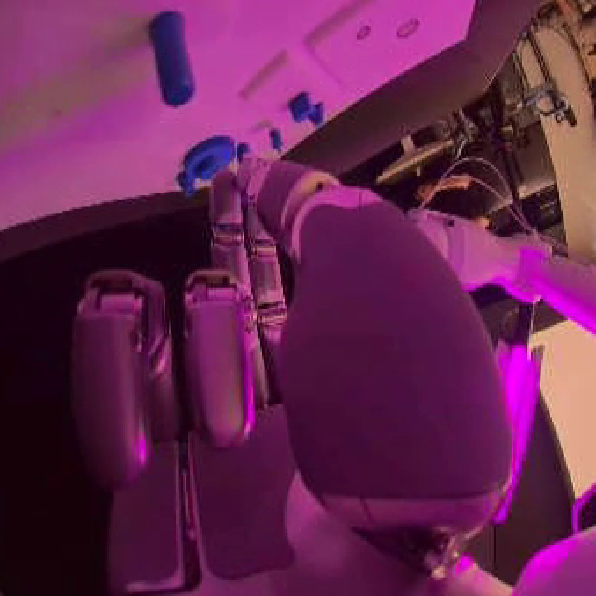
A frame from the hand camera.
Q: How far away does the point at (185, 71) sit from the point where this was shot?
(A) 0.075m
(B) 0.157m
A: A
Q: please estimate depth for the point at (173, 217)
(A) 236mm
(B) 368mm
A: B
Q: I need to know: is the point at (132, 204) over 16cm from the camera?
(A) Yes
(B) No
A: A
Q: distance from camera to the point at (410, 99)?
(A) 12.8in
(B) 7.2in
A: A
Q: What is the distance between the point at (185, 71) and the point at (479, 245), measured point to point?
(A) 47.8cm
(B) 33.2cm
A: A
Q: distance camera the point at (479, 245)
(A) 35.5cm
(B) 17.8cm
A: A
